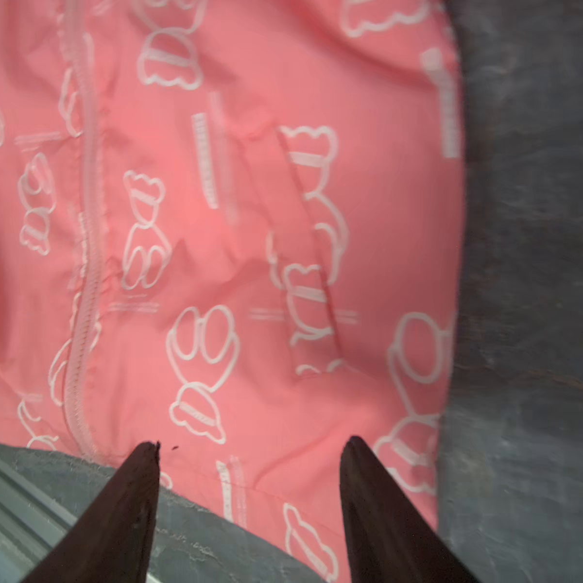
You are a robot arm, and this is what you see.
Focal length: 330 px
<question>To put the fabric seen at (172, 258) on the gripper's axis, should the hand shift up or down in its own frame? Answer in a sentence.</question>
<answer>For pointing at the fabric seen at (172, 258), the required vertical shift in the tool frame is up.</answer>
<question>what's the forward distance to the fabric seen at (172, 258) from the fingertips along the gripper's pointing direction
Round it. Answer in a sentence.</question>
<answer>Counting only the direction the gripper points, the fabric seen at (172, 258) is ahead of the jaw tips by 10 cm.</answer>
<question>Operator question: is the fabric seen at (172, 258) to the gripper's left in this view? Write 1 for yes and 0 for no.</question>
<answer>1</answer>
